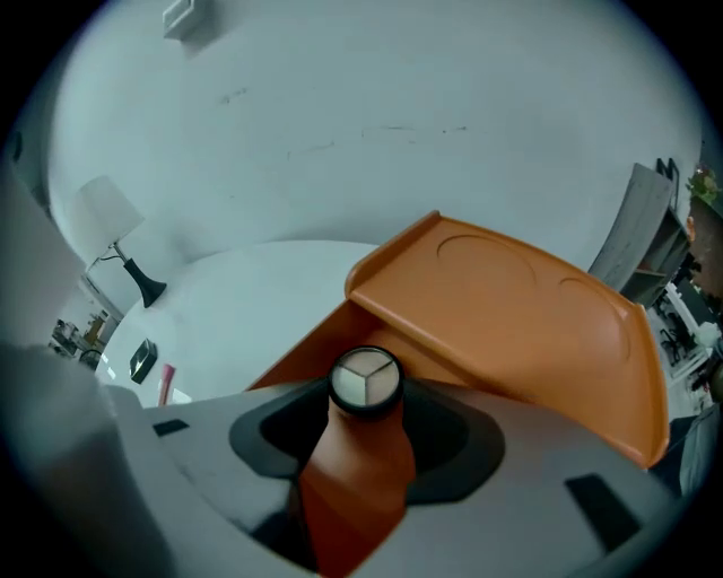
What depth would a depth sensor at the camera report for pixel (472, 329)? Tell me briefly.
That's 0.082 metres.

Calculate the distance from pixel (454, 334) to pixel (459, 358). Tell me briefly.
The distance is about 0.013 metres.

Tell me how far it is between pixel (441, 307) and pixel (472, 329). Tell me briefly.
Around 0.021 metres.

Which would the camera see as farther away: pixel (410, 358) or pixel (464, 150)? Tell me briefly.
Pixel (464, 150) is the farther one.

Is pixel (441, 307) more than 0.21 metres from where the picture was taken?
No.

